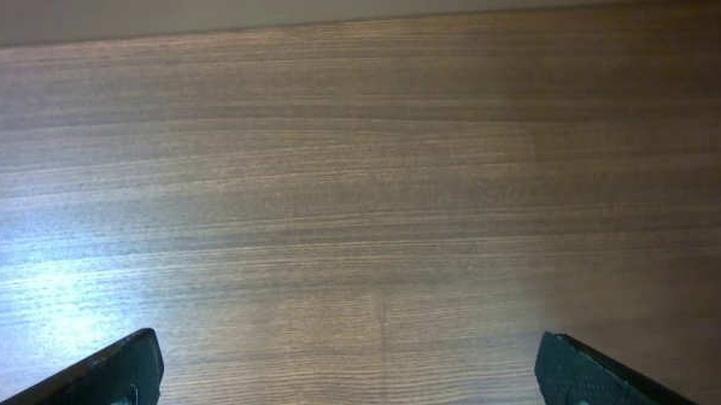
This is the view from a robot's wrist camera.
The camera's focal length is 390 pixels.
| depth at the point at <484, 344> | 34 centimeters |
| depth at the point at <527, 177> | 38 centimeters |
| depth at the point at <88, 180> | 37 centimeters |
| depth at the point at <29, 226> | 36 centimeters |
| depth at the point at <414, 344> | 34 centimeters |
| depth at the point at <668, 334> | 35 centimeters |
